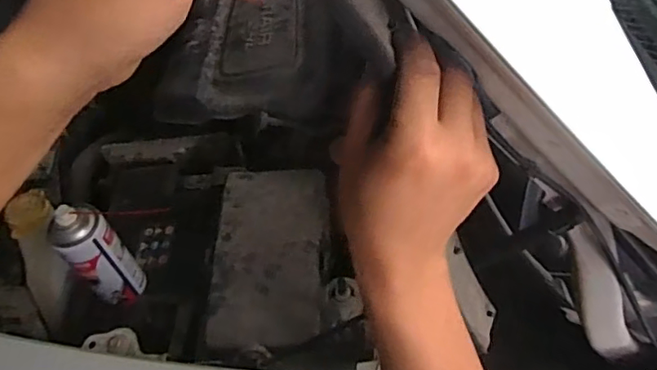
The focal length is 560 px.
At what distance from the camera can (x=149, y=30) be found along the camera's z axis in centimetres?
22.7

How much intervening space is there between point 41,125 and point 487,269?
0.502 m

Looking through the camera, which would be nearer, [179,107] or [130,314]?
[130,314]

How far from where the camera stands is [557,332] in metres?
0.570

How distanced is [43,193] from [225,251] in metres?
0.309

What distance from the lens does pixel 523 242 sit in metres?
0.602

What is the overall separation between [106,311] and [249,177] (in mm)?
267

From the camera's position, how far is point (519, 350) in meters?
0.594

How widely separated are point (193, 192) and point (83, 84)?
669mm

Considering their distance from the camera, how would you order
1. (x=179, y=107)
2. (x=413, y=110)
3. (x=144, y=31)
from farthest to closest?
(x=179, y=107)
(x=413, y=110)
(x=144, y=31)

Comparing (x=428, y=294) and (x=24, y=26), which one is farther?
(x=428, y=294)

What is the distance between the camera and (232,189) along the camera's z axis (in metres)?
0.839

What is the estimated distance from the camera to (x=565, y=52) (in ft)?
1.934

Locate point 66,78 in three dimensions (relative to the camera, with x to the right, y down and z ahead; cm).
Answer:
(-10.5, -4.3, 22.8)

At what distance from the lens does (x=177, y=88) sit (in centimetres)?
101.0

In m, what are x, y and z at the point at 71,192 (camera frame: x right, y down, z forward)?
(-0.426, 0.011, 0.951)

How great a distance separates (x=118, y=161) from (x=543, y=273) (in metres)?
0.719

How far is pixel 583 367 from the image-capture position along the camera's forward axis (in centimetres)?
55.0

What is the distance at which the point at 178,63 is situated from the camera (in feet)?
3.429

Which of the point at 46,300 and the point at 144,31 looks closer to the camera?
the point at 144,31

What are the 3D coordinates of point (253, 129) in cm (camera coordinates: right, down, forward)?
(-12.8, -9.6, 96.2)

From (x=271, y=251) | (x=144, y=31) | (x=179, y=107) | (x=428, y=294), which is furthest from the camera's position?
(x=179, y=107)
